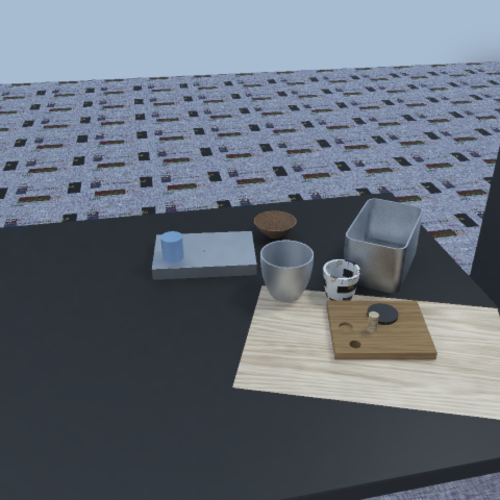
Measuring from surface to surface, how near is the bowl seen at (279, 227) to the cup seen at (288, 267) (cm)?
approximately 12 cm
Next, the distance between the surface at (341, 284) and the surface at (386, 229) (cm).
approximately 25 cm
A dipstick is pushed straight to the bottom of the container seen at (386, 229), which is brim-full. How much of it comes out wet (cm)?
approximately 9 cm
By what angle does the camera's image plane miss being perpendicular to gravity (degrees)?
approximately 59°
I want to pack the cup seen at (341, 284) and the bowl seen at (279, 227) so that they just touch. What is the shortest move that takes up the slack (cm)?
approximately 17 cm
